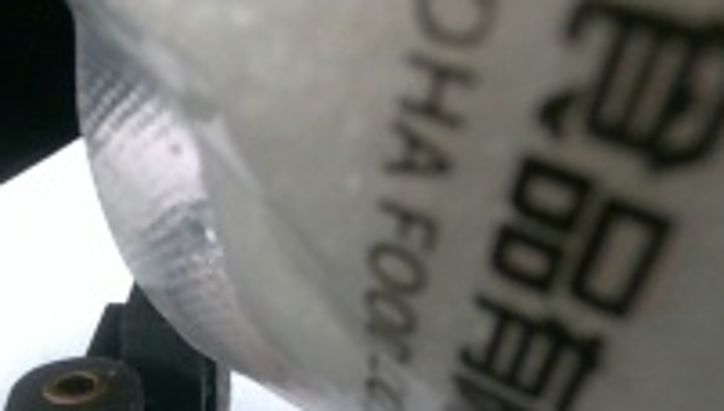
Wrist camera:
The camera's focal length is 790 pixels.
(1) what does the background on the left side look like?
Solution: plain bright white, with black above
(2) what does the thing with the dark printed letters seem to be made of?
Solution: clear, shiny plastic
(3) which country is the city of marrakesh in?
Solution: marrakesh is in morocco.
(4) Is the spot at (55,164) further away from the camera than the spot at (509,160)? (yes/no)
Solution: Yes
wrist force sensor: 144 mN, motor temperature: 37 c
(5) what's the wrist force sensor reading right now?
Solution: the wrist force sensor reads 144 mN.
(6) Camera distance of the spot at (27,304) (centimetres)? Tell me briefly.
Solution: Its depth is about 29 centimetres.
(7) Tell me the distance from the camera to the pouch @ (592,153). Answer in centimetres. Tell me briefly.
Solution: Its depth is about 4 centimetres.
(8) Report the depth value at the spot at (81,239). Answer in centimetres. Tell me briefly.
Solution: That's 31 centimetres.
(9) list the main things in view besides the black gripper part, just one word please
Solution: bag
